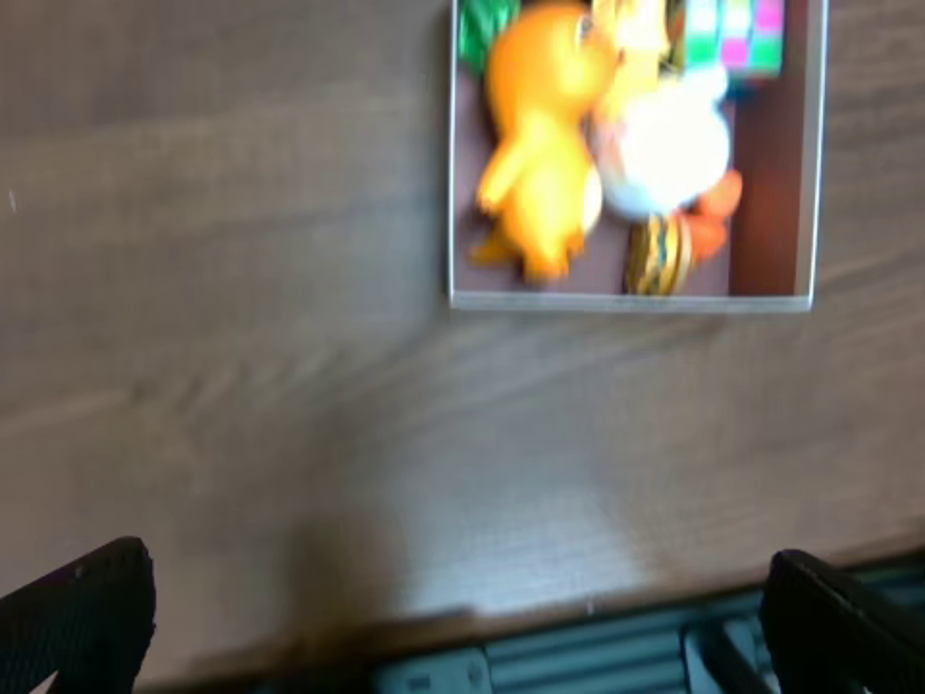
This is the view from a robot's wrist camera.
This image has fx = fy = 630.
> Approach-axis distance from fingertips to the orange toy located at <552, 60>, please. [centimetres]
27.0
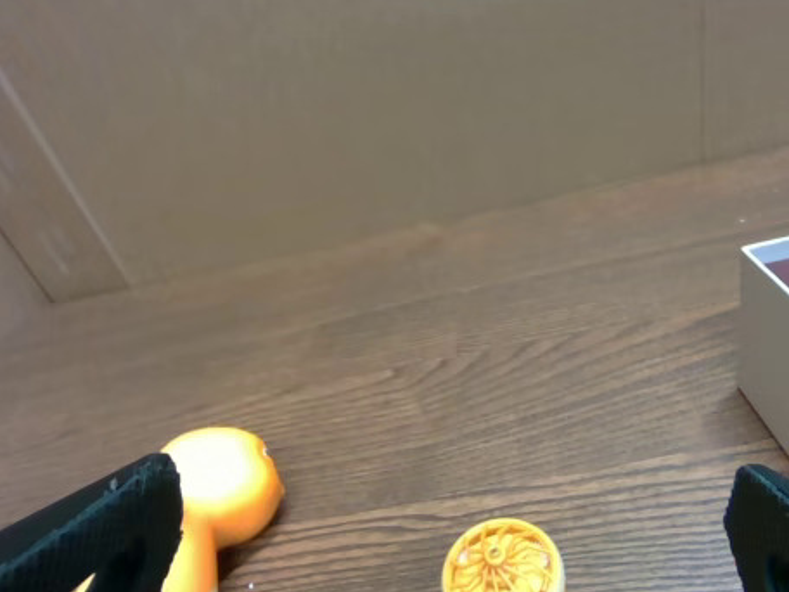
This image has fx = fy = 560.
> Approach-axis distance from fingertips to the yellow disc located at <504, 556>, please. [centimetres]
9.1
